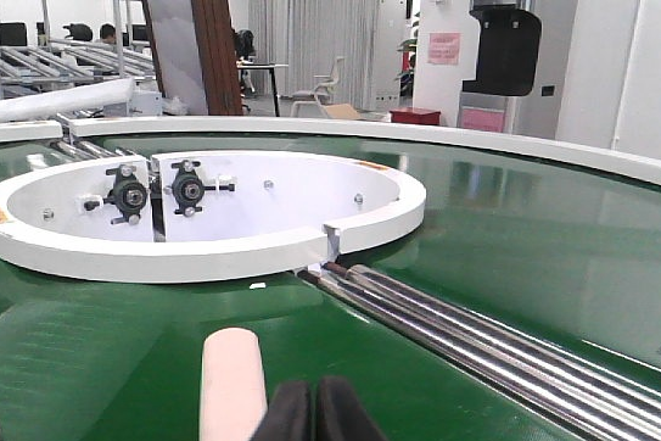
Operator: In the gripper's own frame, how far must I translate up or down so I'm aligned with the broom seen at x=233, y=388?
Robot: 5 in down.
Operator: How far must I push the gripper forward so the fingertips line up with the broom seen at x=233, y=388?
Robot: About 8 in.
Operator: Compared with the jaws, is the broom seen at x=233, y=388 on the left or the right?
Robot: Left.
